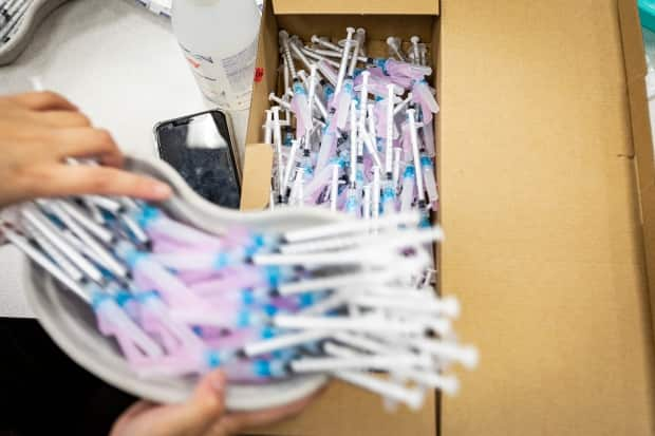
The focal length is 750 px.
Could you tell me the width of the bottle label at pixel (225, 76)? Round it. -> It measures about 8 centimetres.
Next: overall length of the smartphone at pixel (203, 154). Round it. -> Roughly 13 centimetres.
what is distance of the bottle label at pixel (225, 76) to the camera
Round it. -> Depth: 84 centimetres.
What's the grasp width for the smartphone at pixel (203, 154)? Round it. -> Roughly 8 centimetres.
